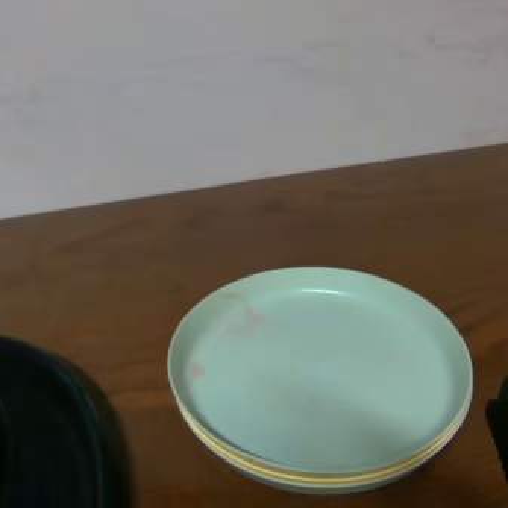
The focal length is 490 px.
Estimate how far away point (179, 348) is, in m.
0.334
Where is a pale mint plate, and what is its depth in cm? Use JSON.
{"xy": [320, 369], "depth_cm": 33.2}
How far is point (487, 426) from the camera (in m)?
0.281
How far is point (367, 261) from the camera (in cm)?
44.3
